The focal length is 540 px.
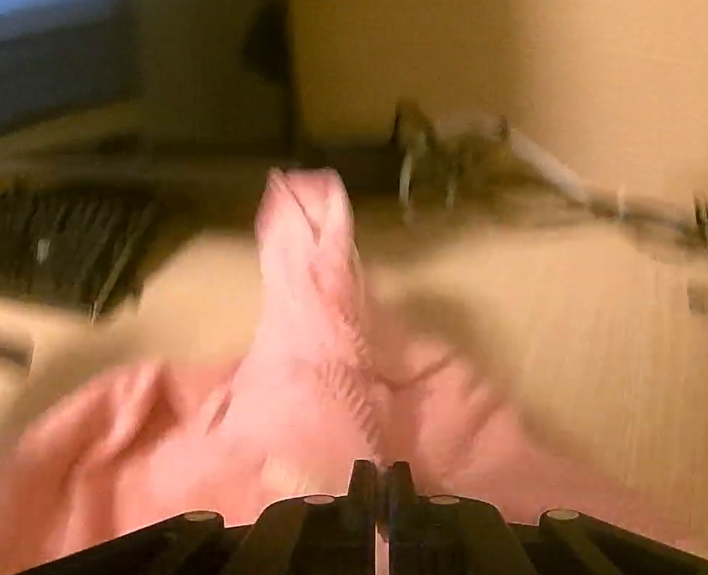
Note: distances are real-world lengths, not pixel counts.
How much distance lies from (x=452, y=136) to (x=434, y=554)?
0.390 meters

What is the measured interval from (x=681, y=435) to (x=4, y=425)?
0.451 metres

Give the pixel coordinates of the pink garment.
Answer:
(298, 405)

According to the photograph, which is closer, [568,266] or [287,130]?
[287,130]

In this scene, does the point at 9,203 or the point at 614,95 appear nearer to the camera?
the point at 614,95

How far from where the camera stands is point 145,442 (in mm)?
277

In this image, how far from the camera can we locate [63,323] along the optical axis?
427 mm

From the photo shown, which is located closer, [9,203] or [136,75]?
[136,75]

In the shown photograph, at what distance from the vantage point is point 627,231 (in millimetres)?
413

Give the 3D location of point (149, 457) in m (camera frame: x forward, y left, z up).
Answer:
(0.271, 0.112, -0.089)

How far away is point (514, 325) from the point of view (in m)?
0.347

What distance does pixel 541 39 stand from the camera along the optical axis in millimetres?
394

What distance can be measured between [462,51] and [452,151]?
90 mm

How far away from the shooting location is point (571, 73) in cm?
39.7

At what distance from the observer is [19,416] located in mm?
343

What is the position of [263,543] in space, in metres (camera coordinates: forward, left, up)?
(0.077, 0.014, -0.039)

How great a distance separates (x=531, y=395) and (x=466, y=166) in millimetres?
229

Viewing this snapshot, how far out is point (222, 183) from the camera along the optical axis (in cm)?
34.8

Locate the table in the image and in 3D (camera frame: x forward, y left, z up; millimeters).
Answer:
[628, 377], at (298, -166, -51)
